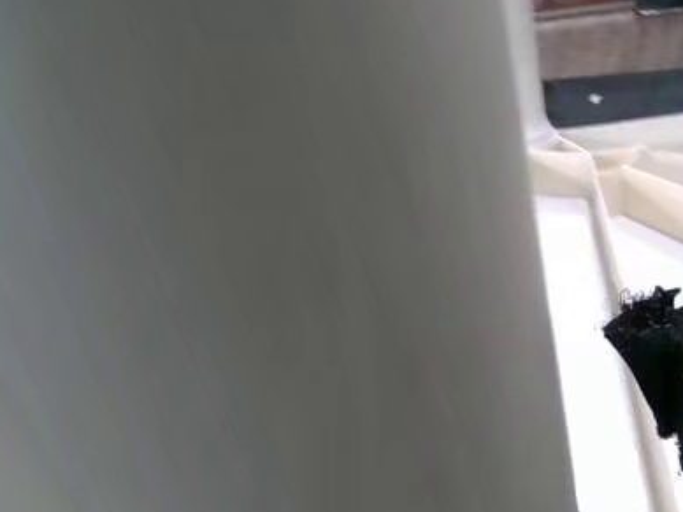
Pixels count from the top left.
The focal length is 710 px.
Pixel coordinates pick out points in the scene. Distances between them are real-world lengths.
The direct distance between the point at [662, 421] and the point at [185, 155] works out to 0.070 meters.
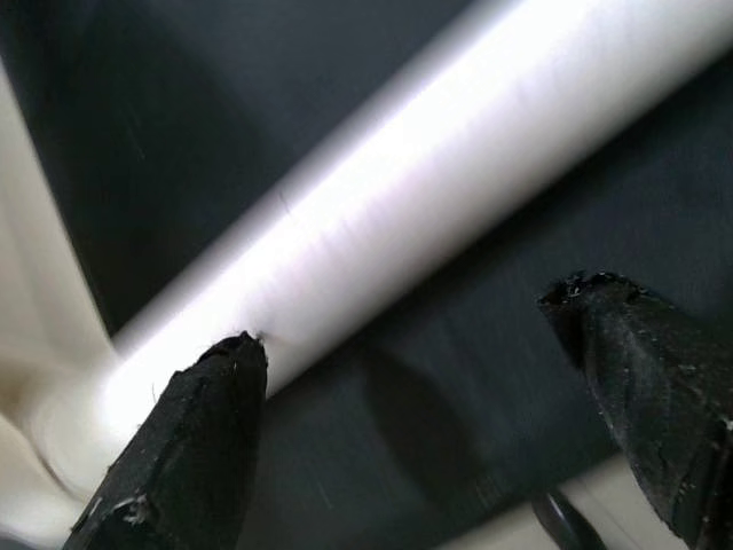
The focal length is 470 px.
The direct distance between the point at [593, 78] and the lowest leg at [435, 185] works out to 0.038 meters.
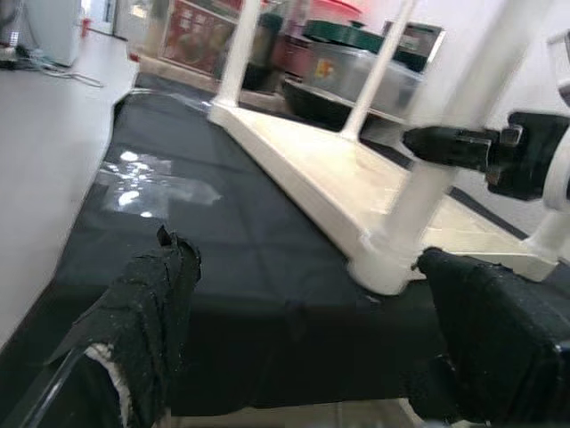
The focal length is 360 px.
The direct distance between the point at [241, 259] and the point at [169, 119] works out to 0.394 meters.
